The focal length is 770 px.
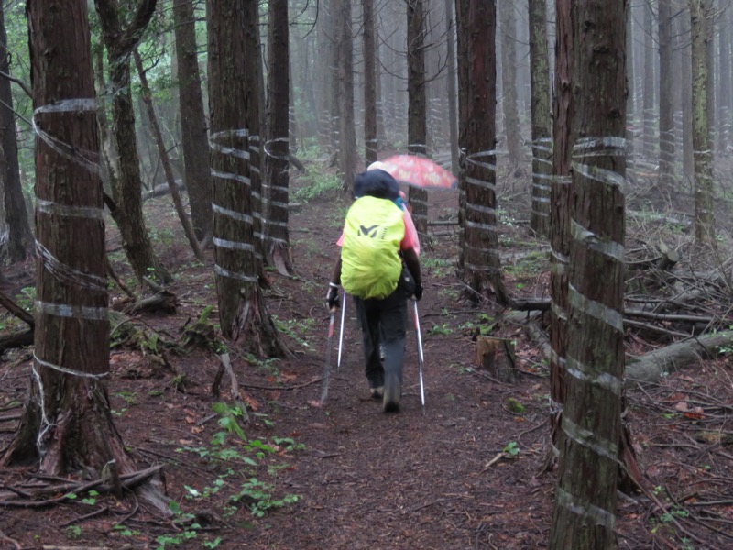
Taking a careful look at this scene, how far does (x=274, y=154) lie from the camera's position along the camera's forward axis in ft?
45.3

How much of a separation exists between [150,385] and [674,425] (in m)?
4.52

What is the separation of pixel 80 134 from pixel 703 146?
14745 millimetres

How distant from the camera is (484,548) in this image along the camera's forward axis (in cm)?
450

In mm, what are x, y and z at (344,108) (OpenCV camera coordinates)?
(-807, -5980, 27547)

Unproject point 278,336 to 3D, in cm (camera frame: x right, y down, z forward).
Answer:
(-100, 71, 879)

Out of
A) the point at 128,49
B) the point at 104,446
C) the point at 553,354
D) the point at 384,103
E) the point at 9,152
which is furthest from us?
the point at 384,103

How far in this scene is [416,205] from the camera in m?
18.9

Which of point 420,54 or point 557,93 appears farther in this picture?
point 420,54

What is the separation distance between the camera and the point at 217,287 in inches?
337

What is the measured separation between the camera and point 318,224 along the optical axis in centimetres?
2366

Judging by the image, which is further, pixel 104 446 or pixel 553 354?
pixel 553 354

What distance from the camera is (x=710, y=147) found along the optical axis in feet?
56.7

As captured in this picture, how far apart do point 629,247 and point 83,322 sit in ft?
32.1

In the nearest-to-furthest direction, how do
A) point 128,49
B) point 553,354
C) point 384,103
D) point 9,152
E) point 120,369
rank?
point 553,354, point 120,369, point 128,49, point 9,152, point 384,103

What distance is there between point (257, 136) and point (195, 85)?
2.86m

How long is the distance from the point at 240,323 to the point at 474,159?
4.88m

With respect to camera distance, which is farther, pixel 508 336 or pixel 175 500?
pixel 508 336

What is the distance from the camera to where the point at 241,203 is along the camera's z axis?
27.7ft

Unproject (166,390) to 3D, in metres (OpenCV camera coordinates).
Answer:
(-1.71, 0.99, 6.56)

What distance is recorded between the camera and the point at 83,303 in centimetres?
439

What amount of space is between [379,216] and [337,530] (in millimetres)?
3060

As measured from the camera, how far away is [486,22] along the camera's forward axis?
11539 millimetres
